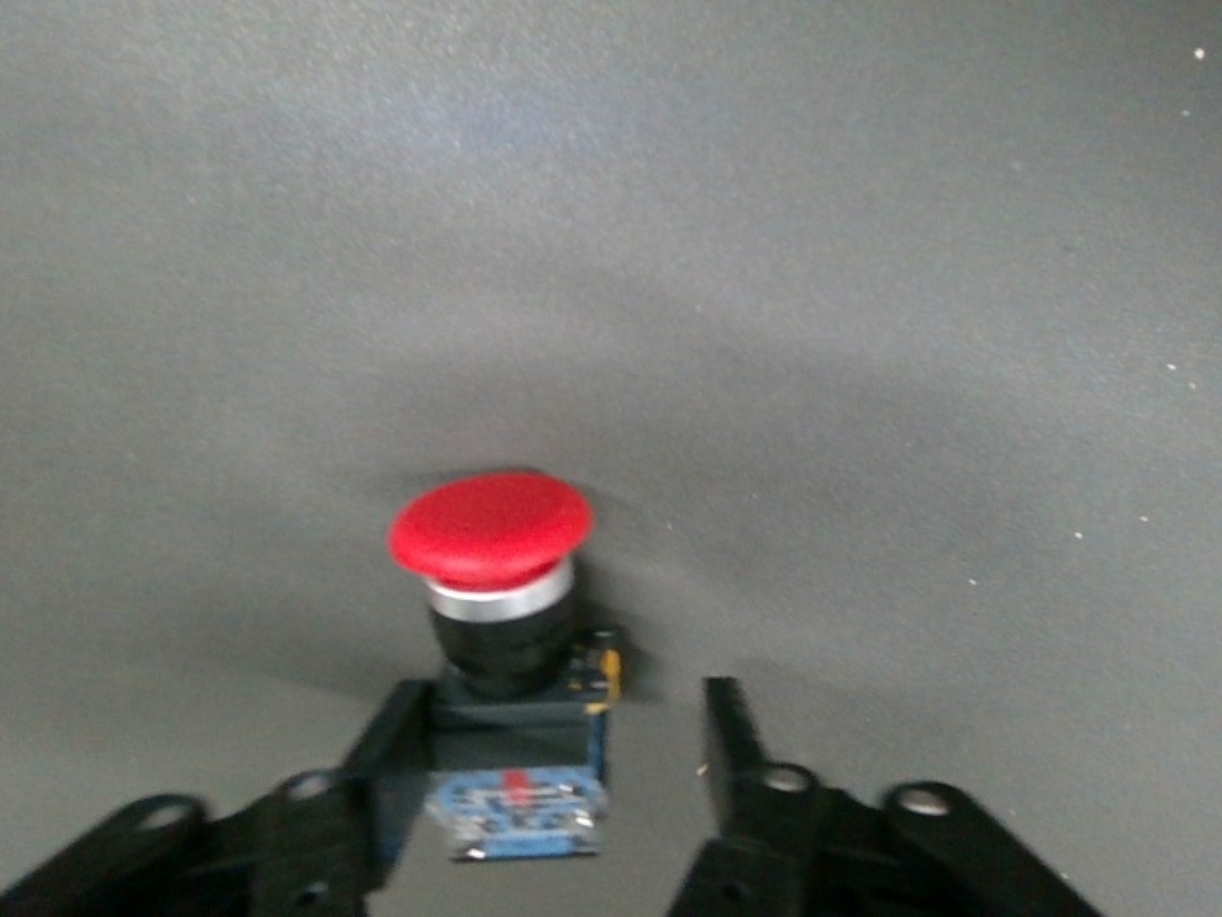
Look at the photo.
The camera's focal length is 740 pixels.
<question>How long is it, the red button near (x=485, y=533)? Tell me briefly.</question>
<answer>About 3.9 cm, I think.</answer>
<question>Give me the range from the camera to the red button near (x=485, y=533). Tell me briefly.</question>
<answer>Roughly 13.5 cm from the viewpoint.</answer>
